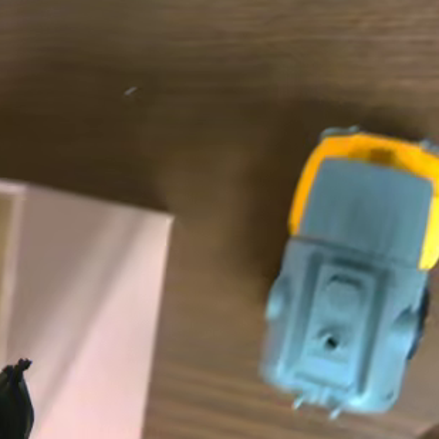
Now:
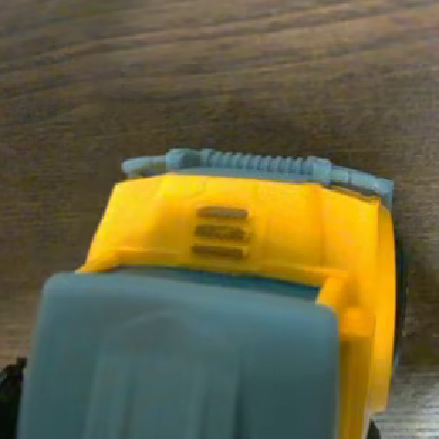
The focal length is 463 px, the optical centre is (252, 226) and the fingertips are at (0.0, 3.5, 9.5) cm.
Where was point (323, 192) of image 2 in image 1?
[423, 153]
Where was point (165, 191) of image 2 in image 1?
[354, 141]
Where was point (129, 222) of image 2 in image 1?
[338, 151]
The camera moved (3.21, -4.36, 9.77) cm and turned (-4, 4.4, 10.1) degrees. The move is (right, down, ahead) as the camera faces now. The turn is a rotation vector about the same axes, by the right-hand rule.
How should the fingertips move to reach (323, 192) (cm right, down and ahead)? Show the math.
Same point in image 1: (423, 153)
Lens distortion: small
With the camera's turn undone = (423, 153) rotated by (4, -4.4, -10.1) degrees = (368, 96)
Disparity in y = 96 - 192 = -96 px
Pixels from centre = 96 - 226 = -130 px
Depth = (focal length × move down - pixels from centre × move ahead) / disparity = (463 × (-4.36) - (-130) × 9.77) / (-96) = (-2018.68 - (-1270.1)) / (-96) = -748.58 / (-96) = 7.8 cm
Right of the camera = (x - centre x) × depth / focal length = (323 - 252) × 7.8 / 463 = 1.2 cm
Down from the camera = (y - centre y) × depth / focal length = (192 - 226) × 7.8 / 463 = -0.6 cm
From the fingertips = (right, down, depth) - fingertips = (1.2, -0.6, 7.8) - (0.0, 3.5, 9.5) = (1.2, -4.1, -1.7) cm
Between the fingers? no
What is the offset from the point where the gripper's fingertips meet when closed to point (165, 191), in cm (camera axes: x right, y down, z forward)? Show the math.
Same point in image 1: (354, 141)
Lens distortion: small
With the camera's turn undone = (354, 141) rotated by (4, -4.4, -10.1) degrees = (300, 95)
Disparity in x = 300 - 165 = 135 px
Pixels from centre = 300 - 252 = 48 px
Depth = (focal length × move right - pixels from centre × move ahead) / disparity = (463 × 3.21 - 48 × 9.77) / 135 = (1486.23 - 468.96) / 135 = 1017.27 / 135 = 7.5 cm
Right of the camera = (x - centre x) × depth / focal length = (165 - 252) × 7.5 / 463 = -1.4 cm
Down from the camera = (y - centre y) × depth / focal length = (191 - 226) × 7.5 / 463 = -0.6 cm
From the fingertips = (right, down, depth) - fingertips = (-1.4, -0.6, 7.5) - (0.0, 3.5, 9.5) = (-1.4, -4.1, -2.0) cm
Between the fingers? no
